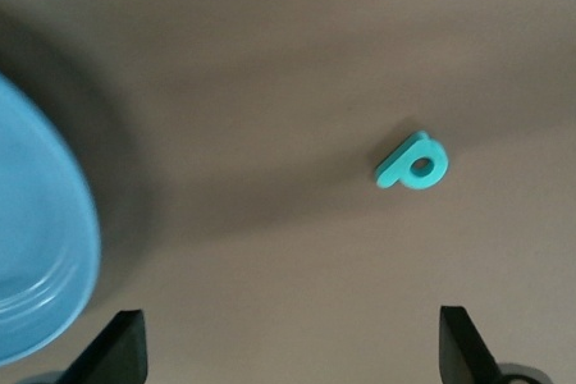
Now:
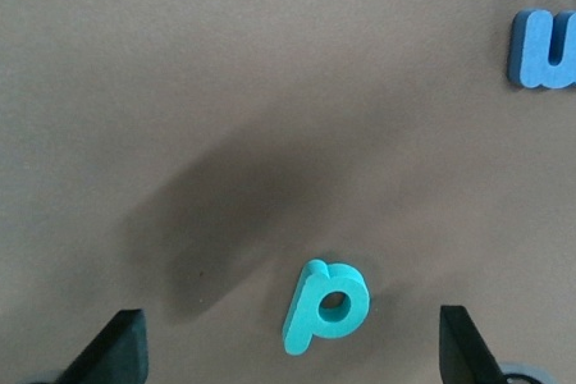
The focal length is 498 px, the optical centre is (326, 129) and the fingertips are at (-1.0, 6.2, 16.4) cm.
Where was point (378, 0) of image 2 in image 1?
out of view
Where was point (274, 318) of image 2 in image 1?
[376, 157]
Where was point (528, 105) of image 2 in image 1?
out of view
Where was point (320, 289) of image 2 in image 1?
[419, 153]
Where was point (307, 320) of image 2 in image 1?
[400, 169]
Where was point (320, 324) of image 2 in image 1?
[406, 175]
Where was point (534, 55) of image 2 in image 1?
out of view
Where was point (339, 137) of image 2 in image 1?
[482, 60]
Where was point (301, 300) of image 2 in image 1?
[404, 154]
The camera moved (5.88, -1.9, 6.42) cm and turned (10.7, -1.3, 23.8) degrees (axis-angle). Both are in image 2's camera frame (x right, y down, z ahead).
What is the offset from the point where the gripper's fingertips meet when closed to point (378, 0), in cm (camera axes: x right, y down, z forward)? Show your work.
Same point in image 1: out of view, so can't triangulate
Depth: about 14.5 cm
Right of the camera = (x - centre x) * depth / focal length = (378 - 326) * 14.5 / 498 = 1.5 cm
Down from the camera = (y - centre y) * depth / focal length = (0 - 129) * 14.5 / 498 = -3.8 cm
From the fingertips = (right, down, depth) - fingertips = (1.5, -3.8, 14.5) - (-1.0, 6.2, 16.4) = (2.5, -10.0, -1.9) cm
Between the fingers? no
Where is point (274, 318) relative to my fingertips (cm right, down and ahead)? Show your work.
Same point in image 1: (376, 157)
Lens distortion: small
With the camera's turn undone = (376, 157) rotated by (-10.7, 1.3, -23.8) degrees = (415, 224)
Shift in x = 415 - 274 = 141 px
Pixels from centre = 415 - 326 = 89 px
Depth = (focal length * move right - pixels from centre * move ahead) / shift = (498 * 5.88 - 89 * 6.42) / 141 = (2928.24 - 571.38) / 141 = 2356.86 / 141 = 16.7 cm
Right of the camera = (x - centre x) * depth / focal length = (274 - 326) * 16.7 / 498 = -1.7 cm
Down from the camera = (y - centre y) * depth / focal length = (318 - 129) * 16.7 / 498 = 6.3 cm
From the fingertips = (right, down, depth) - fingertips = (-1.7, 6.3, 16.7) - (-1.0, 6.2, 16.4) = (-0.7, 0.1, 0.3) cm
Between the fingers? yes
